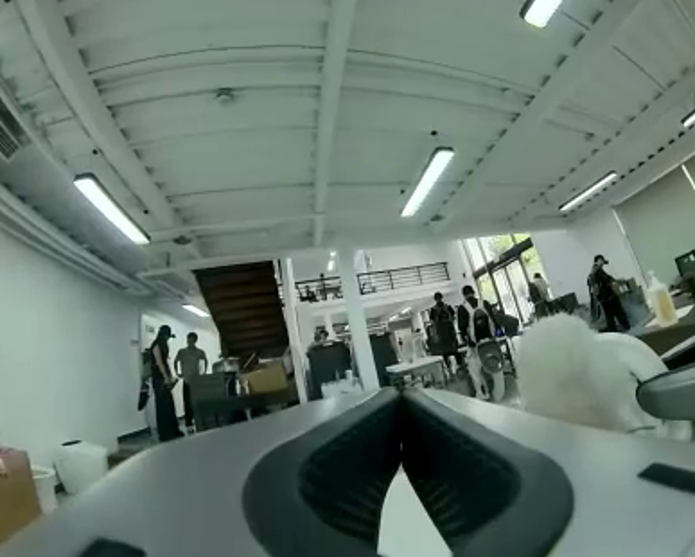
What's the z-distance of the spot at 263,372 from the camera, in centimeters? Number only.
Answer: 331.1
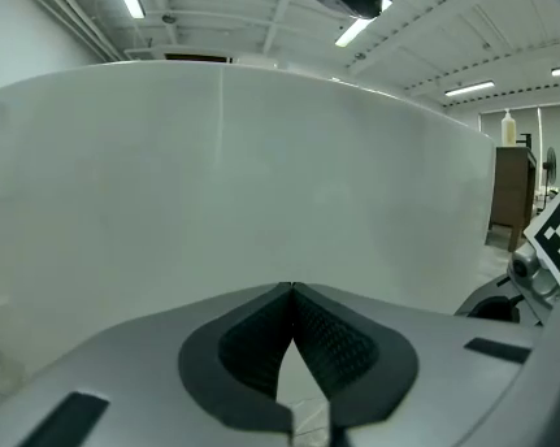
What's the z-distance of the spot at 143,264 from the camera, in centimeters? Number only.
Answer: 22.2
